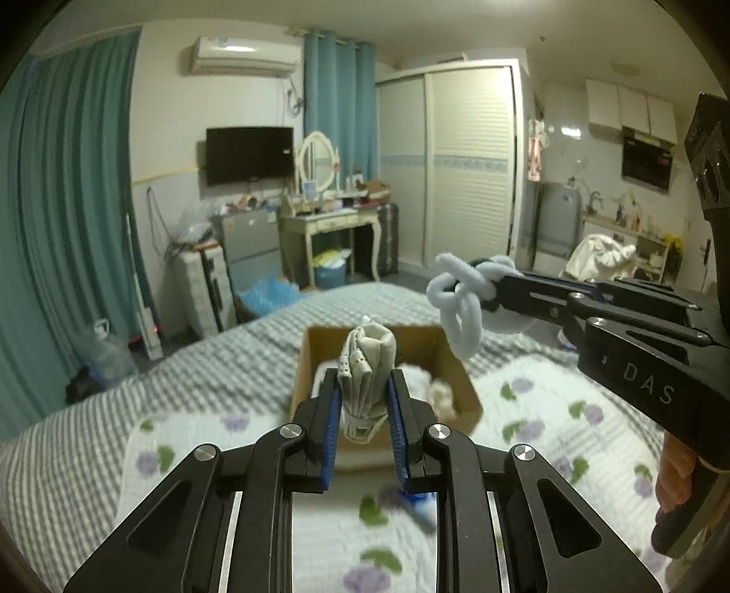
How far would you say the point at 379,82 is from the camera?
2.16 m

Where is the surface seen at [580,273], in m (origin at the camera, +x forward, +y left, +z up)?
(1.210, -1.204, 0.185)

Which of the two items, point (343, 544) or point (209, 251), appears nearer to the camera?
point (343, 544)

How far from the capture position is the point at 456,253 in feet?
7.74

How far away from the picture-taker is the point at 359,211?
2.17m

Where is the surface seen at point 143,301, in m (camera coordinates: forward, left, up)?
(1.524, 1.520, 0.036)

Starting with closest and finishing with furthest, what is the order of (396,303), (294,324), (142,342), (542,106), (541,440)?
(541,440) < (294,324) < (396,303) < (142,342) < (542,106)

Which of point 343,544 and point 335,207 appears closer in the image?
point 343,544

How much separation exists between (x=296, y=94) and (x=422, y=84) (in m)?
1.12

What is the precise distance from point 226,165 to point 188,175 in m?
0.28

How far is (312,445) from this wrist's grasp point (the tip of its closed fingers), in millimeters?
57

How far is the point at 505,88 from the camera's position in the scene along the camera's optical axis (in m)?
1.44

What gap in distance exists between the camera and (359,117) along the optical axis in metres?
2.25

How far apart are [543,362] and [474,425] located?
27.8cm

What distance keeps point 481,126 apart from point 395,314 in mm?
2010

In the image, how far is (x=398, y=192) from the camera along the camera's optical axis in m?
2.56

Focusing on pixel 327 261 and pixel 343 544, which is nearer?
pixel 343 544

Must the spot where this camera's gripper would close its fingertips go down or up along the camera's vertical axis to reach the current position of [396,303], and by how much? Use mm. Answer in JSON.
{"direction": "up", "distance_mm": 44}

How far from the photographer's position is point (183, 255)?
1363mm

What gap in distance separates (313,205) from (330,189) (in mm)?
399

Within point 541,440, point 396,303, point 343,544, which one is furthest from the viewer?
point 396,303

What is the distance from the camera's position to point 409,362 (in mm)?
452

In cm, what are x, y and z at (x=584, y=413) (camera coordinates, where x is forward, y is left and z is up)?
(30.1, -33.2, -16.0)

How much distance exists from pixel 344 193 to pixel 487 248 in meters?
1.28

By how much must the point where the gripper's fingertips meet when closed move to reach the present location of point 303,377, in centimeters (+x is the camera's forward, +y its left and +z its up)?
(21.0, 7.4, -5.3)

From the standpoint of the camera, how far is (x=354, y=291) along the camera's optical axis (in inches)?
29.31

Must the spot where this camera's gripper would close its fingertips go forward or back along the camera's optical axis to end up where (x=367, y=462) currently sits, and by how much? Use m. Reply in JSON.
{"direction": "forward", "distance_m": 0.167}
